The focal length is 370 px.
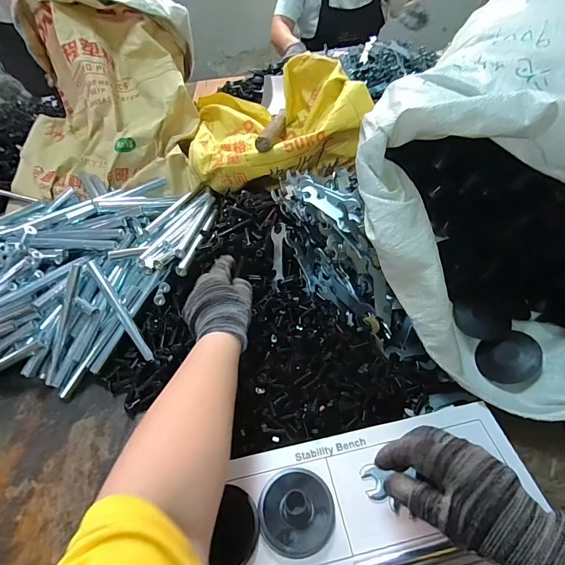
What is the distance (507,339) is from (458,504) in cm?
27.3

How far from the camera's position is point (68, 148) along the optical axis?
0.749m

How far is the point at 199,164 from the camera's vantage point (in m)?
0.644

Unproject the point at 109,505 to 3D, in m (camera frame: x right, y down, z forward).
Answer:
(-0.103, 0.133, 0.220)

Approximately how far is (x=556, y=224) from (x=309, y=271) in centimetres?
29.3

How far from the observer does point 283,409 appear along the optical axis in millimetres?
431

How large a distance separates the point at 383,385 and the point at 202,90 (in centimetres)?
132.6

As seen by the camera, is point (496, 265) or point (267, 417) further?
point (496, 265)

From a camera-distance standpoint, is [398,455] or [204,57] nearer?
[398,455]

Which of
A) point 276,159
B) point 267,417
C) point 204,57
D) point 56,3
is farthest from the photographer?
point 204,57

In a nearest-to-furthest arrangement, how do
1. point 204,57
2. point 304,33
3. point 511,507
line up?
point 511,507
point 304,33
point 204,57

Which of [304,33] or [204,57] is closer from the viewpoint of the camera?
[304,33]

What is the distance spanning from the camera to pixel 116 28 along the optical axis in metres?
0.794

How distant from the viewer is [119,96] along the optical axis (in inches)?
30.24

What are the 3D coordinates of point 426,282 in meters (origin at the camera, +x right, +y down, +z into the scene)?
(0.167, 0.000, 0.428)

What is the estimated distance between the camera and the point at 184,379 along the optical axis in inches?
12.67

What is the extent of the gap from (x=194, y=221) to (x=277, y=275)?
17.5 cm

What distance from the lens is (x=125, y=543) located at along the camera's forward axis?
200 millimetres

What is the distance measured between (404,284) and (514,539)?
0.258m

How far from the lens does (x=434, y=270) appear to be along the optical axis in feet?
1.380

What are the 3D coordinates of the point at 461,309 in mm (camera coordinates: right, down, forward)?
(230, 35, 476)

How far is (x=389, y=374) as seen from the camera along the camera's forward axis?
0.449 metres

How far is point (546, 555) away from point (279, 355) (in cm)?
29.4
